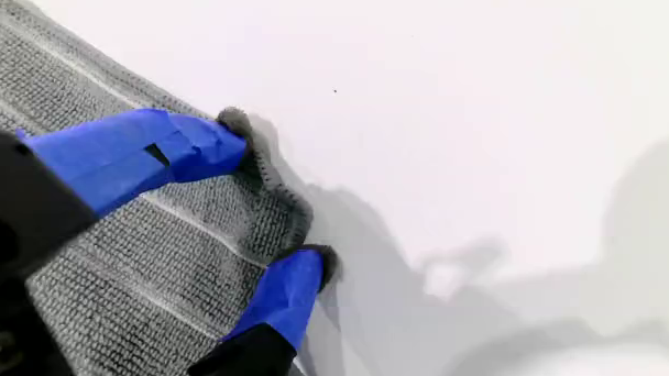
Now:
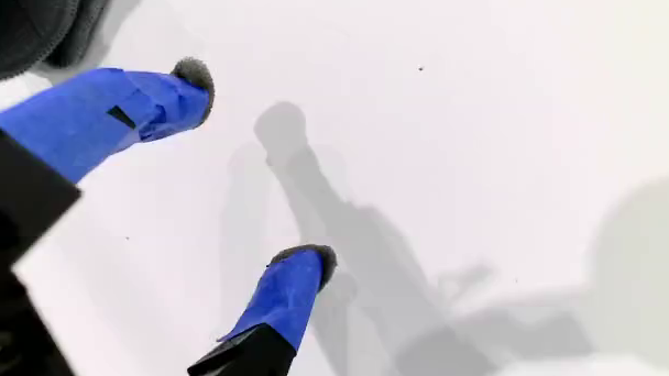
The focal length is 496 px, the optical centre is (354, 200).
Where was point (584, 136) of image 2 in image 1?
out of view
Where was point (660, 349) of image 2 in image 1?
out of view
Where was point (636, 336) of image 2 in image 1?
out of view
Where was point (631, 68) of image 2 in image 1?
out of view
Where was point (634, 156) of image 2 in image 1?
out of view
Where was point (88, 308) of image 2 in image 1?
out of view
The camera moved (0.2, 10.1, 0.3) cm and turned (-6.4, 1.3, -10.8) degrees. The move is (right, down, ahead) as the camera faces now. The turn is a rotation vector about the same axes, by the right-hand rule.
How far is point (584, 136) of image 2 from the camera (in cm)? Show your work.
Same point in image 1: out of view, so can't triangulate
Depth by eye ≈ 11.7 cm
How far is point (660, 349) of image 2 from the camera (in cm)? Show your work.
Same point in image 1: out of view, so can't triangulate
Depth by eye ≈ 11.8 cm
